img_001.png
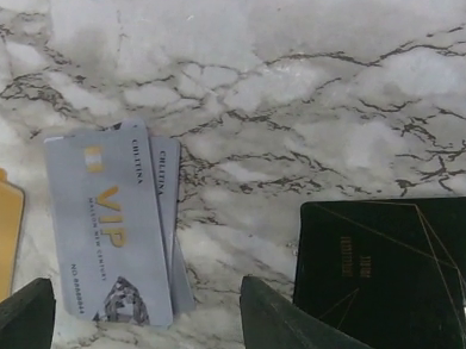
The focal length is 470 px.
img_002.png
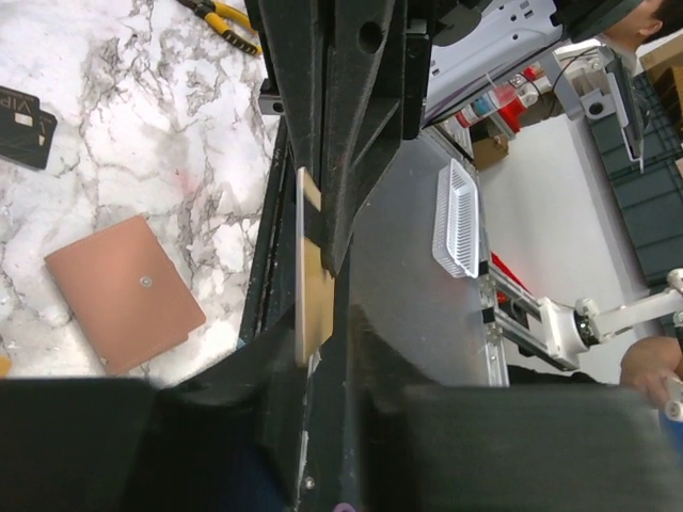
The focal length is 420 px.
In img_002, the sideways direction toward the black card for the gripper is left.
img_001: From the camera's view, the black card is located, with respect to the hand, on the right.
